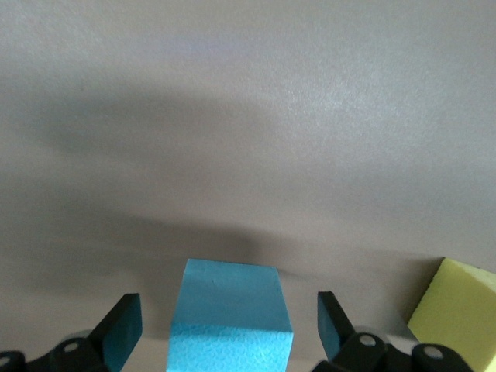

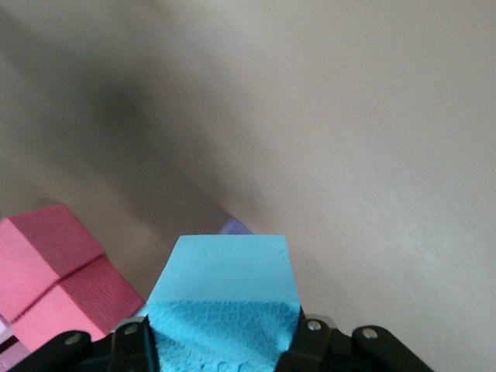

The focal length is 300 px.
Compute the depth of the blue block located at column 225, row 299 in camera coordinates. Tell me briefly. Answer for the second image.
About 11.1 cm.
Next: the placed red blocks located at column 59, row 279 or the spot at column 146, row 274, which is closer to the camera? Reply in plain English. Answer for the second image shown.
Should be the placed red blocks located at column 59, row 279.
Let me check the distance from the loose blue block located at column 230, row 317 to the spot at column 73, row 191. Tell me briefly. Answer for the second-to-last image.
About 12.0 cm.
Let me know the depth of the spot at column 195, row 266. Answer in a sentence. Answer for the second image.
It's 13.5 cm away.
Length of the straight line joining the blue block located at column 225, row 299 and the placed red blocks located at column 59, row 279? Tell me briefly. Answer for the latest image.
Straight line: 17.8 cm.
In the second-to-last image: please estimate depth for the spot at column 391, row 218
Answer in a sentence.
That's 19.5 cm.
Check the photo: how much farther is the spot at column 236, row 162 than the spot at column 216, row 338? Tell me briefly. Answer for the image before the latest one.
4.5 cm behind.
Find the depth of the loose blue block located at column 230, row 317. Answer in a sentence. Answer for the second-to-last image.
The camera is 14.2 cm from the loose blue block located at column 230, row 317.
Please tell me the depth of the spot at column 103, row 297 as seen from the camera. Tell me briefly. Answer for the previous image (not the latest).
Roughly 19.9 cm from the viewpoint.
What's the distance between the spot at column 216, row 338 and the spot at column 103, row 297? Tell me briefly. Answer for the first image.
roughly 10.4 cm
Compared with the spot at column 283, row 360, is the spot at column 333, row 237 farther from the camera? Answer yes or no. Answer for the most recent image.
yes
